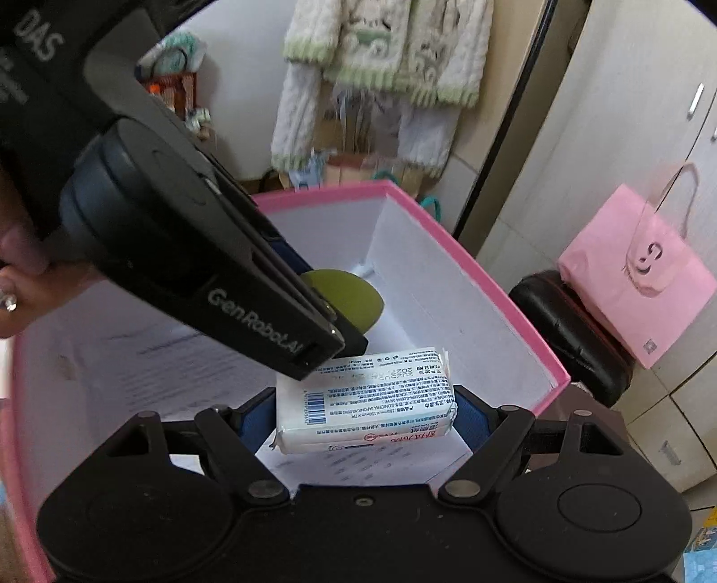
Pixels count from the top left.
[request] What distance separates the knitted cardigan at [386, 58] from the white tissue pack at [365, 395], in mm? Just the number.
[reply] 848
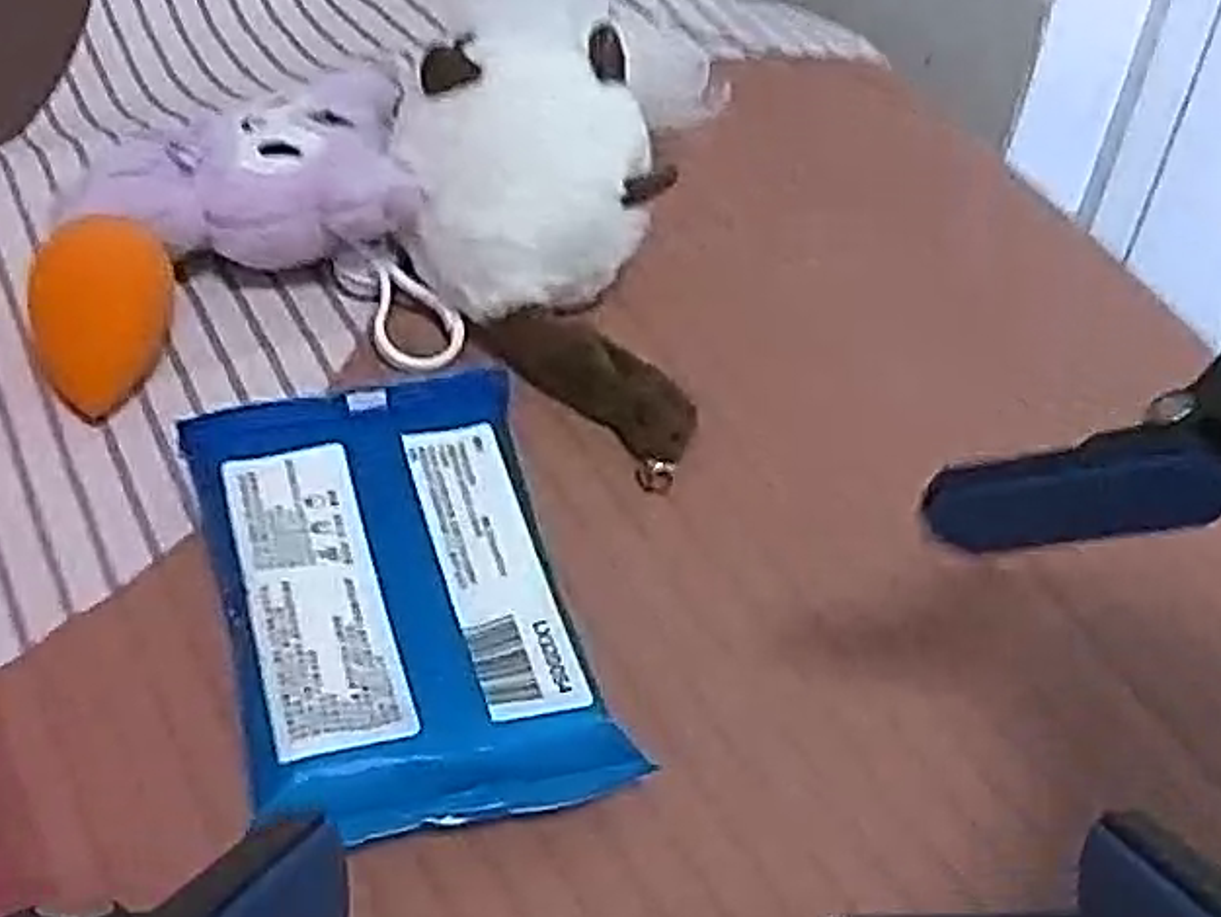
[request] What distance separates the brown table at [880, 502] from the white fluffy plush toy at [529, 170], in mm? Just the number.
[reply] 126
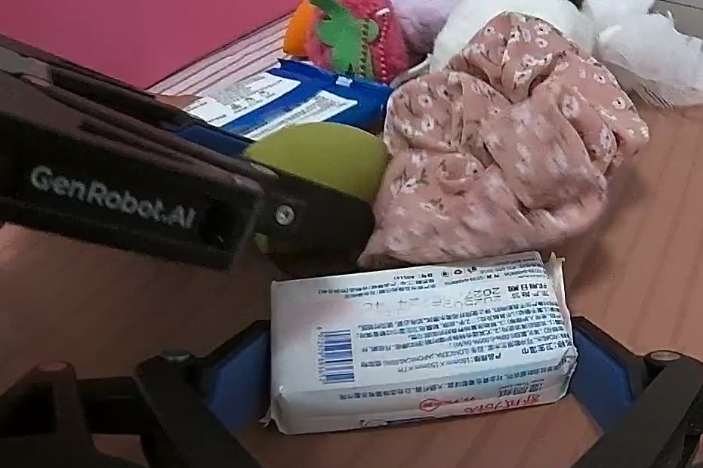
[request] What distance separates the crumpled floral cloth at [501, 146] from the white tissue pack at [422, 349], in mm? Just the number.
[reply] 69
